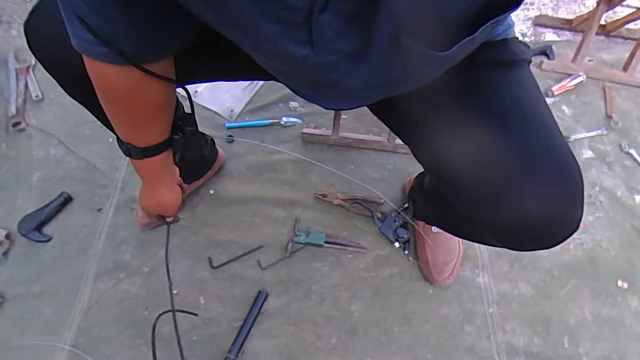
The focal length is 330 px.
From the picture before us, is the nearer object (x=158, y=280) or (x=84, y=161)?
(x=158, y=280)

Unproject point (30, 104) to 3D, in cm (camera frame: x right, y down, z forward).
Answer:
(-78.3, -20.4, 88.1)

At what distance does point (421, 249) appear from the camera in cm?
71.1

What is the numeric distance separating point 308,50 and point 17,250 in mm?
839

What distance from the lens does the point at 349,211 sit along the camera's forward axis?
78.7 cm

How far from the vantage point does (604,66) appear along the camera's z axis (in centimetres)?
96.0

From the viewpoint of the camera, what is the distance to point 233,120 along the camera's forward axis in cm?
88.1

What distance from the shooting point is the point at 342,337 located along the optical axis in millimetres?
663

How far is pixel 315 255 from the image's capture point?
0.743 meters

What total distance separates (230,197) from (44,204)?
16.60 inches

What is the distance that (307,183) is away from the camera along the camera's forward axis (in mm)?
818

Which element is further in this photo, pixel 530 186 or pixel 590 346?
pixel 590 346

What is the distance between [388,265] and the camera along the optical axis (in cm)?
73.3

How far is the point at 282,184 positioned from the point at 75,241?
0.483m

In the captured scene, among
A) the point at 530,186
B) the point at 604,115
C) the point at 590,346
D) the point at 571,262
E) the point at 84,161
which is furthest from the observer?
the point at 604,115

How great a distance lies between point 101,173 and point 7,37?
1.911 ft

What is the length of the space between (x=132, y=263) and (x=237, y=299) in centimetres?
25.1

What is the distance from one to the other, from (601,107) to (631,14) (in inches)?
12.23

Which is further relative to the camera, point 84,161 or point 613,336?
point 84,161

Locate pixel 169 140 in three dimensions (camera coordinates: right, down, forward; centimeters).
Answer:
(-22.1, -5.9, 47.9)

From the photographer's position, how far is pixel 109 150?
835mm

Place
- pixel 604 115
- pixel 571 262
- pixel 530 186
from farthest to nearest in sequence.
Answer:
1. pixel 604 115
2. pixel 571 262
3. pixel 530 186

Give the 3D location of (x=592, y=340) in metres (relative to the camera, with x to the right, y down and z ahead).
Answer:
(0.551, 0.325, 0.658)
